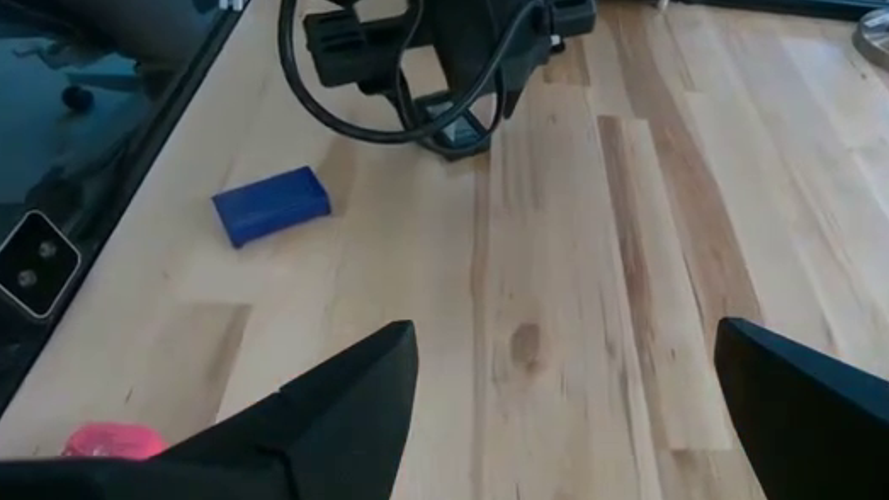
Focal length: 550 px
A scan reads the image's pixels row by row starting from the top. Which does it reach first, the blue block at [283, 201] or the pink block at [128, 441]?

the blue block

After flipping this image so left swaps with right, is the blue block at [283, 201] on the left or right?

right

Does `assert z(the blue block at [283, 201]) <= z(the pink block at [128, 441])` pass, with z the distance along the camera's optical axis?

no

